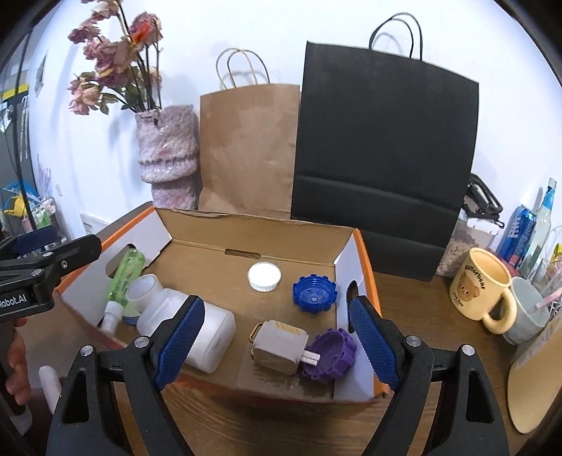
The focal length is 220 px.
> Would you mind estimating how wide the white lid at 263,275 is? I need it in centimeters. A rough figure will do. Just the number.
4
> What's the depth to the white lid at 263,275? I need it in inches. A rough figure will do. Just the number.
11
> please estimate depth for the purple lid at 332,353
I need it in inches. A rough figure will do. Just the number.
6
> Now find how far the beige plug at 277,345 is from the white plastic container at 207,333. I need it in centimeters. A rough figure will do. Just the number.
6
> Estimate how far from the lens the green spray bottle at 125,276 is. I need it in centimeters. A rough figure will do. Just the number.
21
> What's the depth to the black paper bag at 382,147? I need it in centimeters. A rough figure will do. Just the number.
23
